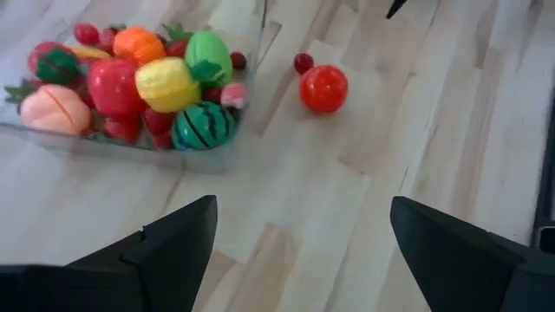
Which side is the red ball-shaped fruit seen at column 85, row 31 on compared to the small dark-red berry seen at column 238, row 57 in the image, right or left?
left
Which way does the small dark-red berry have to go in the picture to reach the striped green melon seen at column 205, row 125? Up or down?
down
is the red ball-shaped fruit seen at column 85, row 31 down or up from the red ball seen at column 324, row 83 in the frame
up
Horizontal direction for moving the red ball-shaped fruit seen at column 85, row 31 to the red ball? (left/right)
right
